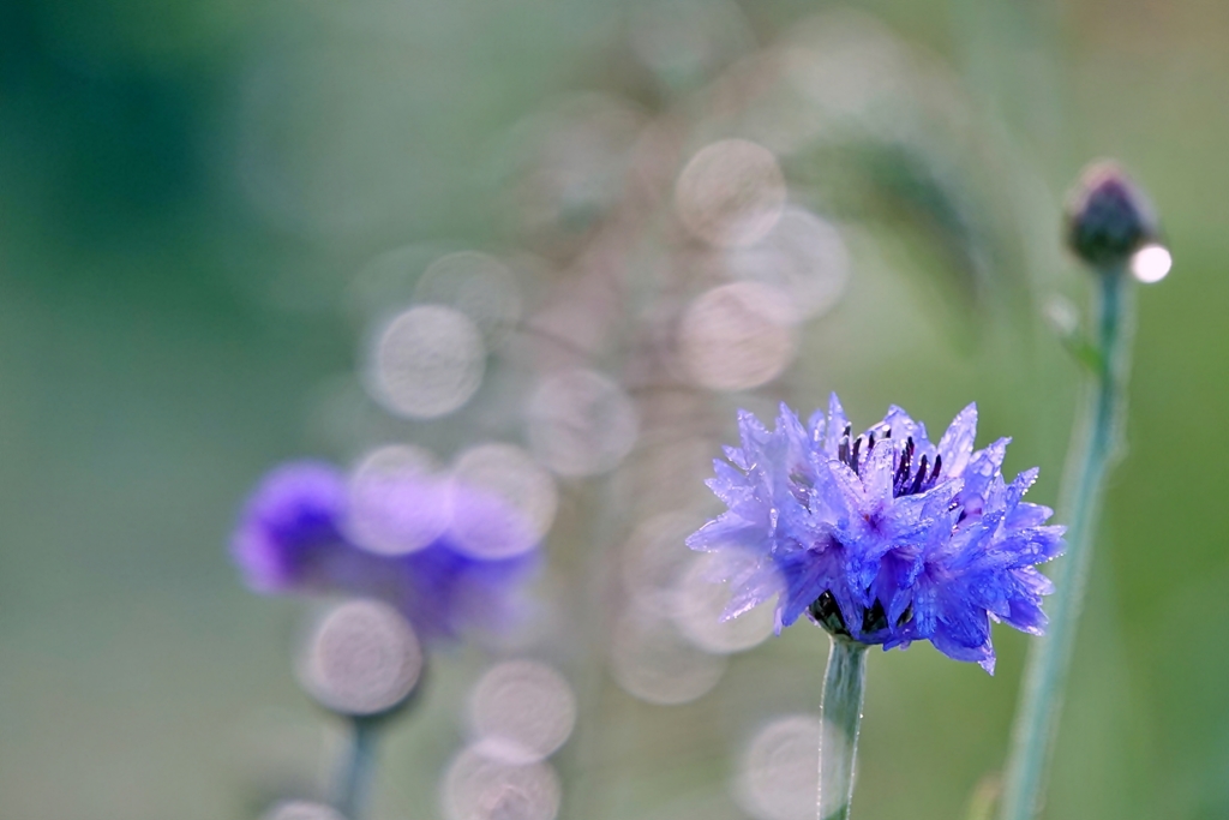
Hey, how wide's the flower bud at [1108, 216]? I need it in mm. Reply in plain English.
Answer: Probably around 11mm.
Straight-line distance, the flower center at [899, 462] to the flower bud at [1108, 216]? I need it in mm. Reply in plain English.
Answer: I get 70mm.
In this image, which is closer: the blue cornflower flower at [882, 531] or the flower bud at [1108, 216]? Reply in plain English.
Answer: The blue cornflower flower is the nearer one.
